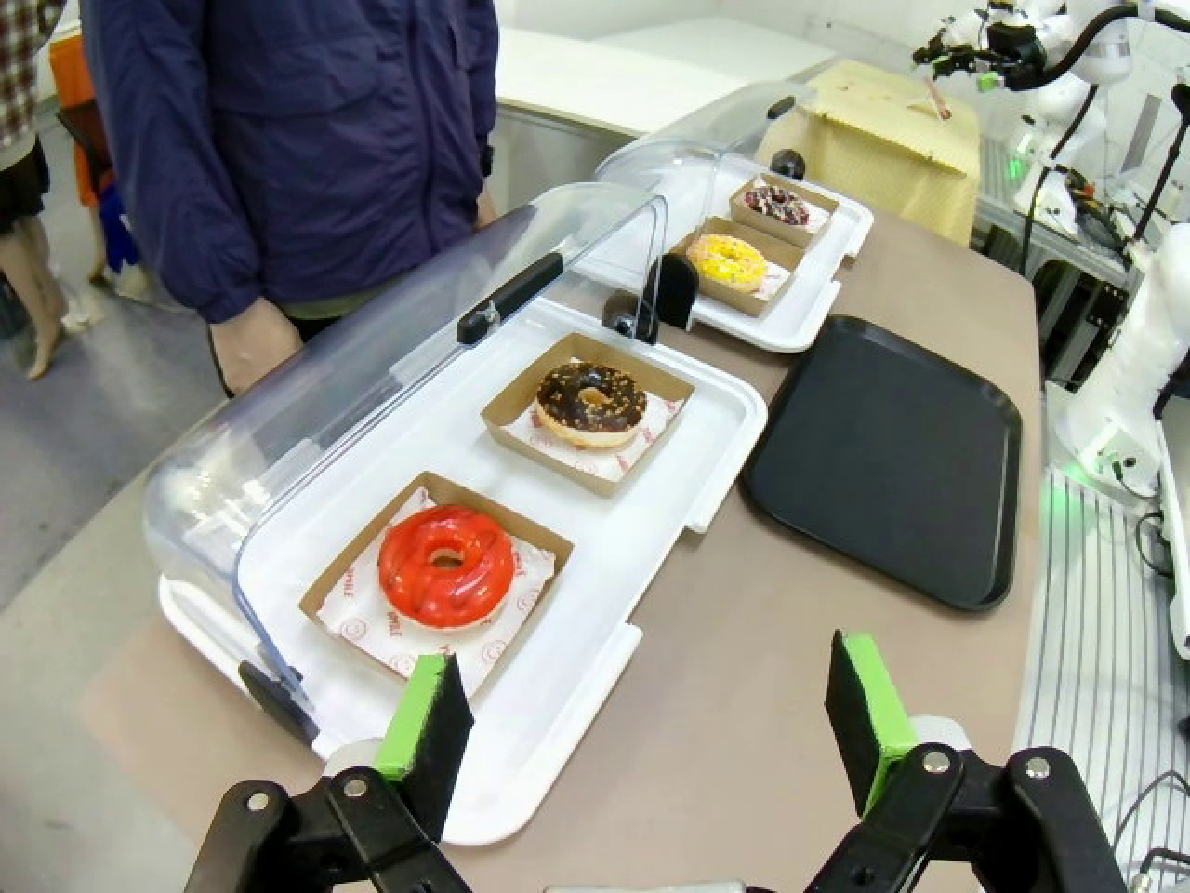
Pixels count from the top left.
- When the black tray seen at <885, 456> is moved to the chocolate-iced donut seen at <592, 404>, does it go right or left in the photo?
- Left
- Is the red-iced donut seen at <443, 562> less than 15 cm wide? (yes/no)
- Yes
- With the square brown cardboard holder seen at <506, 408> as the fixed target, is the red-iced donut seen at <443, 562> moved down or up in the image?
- Up
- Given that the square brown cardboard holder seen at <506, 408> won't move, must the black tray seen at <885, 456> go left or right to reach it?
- Left
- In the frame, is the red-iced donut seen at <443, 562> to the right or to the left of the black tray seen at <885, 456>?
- Left
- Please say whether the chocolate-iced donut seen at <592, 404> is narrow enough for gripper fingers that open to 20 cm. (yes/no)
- Yes
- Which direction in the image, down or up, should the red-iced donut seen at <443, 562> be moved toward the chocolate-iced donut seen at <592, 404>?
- Up
